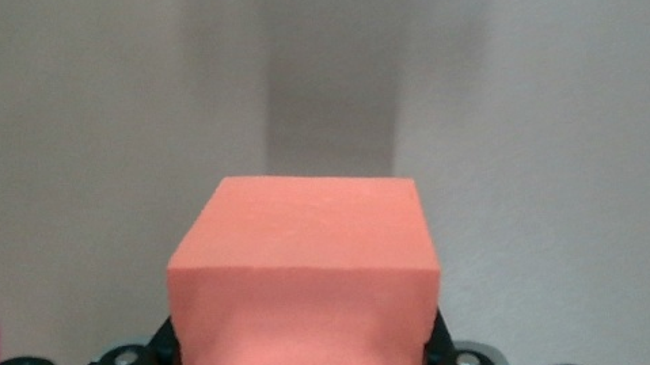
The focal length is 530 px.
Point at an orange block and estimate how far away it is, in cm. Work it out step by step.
Position in the image: (306, 278)
Endpoints: (171, 312), (434, 312)
Apparent size = 434 - 171 = 263 px
True size ≈ 6.0 cm
Depth = focal length · true size / apparent size = 530 · 6.0 / 263 = 12.1 cm
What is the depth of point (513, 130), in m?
0.25
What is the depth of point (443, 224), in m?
0.26
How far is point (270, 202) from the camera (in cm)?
15.2
